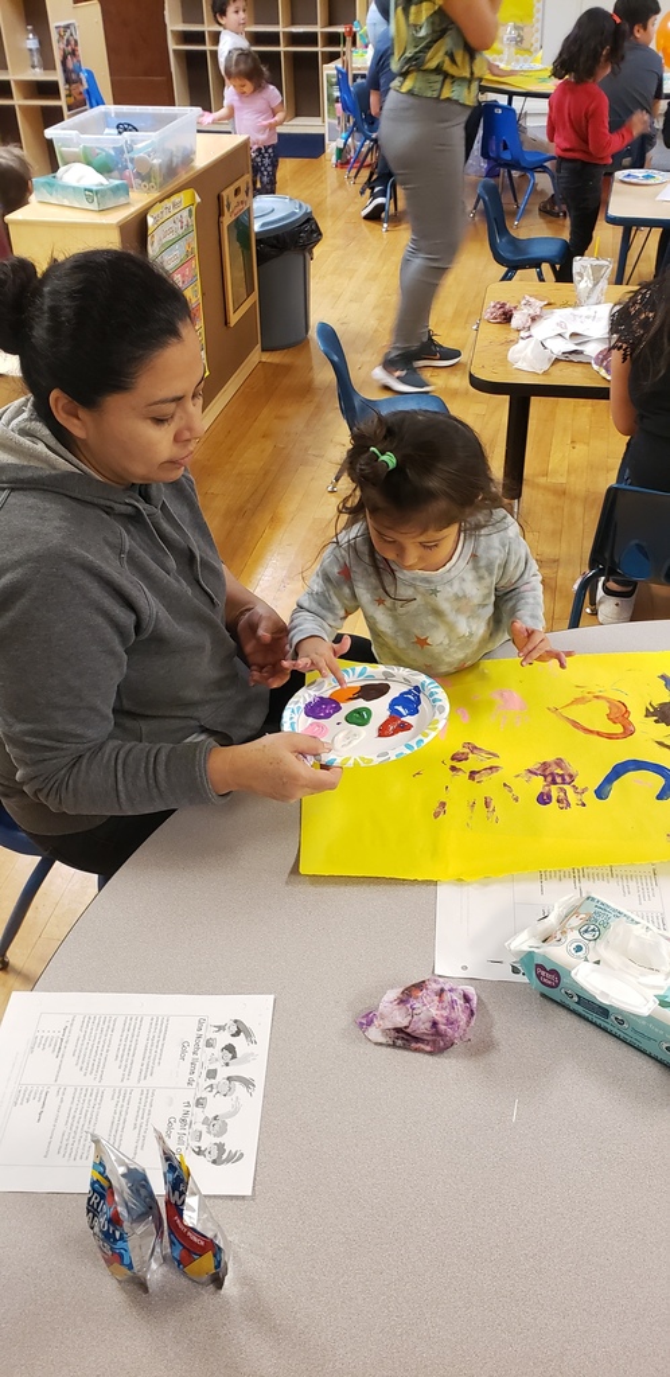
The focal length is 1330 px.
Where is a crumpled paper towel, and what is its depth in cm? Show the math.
Position in the image: (423, 1017)
Edges: (359, 1028), (476, 1006)
Span in the image = sqrt((476 - 359)^2 + (1028 - 1006)^2) = 119 px
Physical span: about 12.7 cm
Distance = focal length * physical span / span in the image = 1330 * 12.7 / 119 = 141.9 cm
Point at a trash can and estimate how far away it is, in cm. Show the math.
Position in the image: (284, 268)
Edges: (283, 347), (284, 195)
Span in the image = sqrt((284 - 283)^2 + (347 - 195)^2) = 152 px
Physical span: about 55.4 cm
Distance = focal length * physical span / span in the image = 1330 * 55.4 / 152 = 484.8 cm
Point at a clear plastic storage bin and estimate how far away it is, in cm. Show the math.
Position in the image: (129, 141)
Edges: (47, 137), (194, 145)
Span in the image = sqrt((194 - 47)^2 + (145 - 137)^2) = 147 px
Physical span: about 41.0 cm
Distance = focal length * physical span / span in the image = 1330 * 41.0 / 147 = 371.0 cm
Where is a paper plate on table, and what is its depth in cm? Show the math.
Position in the image: (370, 713)
Edges: (281, 721), (448, 707)
Span in the image = sqrt((448 - 281)^2 + (721 - 707)^2) = 168 px
Physical span: about 22.3 cm
Distance = focal length * physical span / span in the image = 1330 * 22.3 / 168 = 176.5 cm
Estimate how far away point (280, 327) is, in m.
5.105
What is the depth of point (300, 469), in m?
4.218
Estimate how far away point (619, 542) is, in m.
2.490
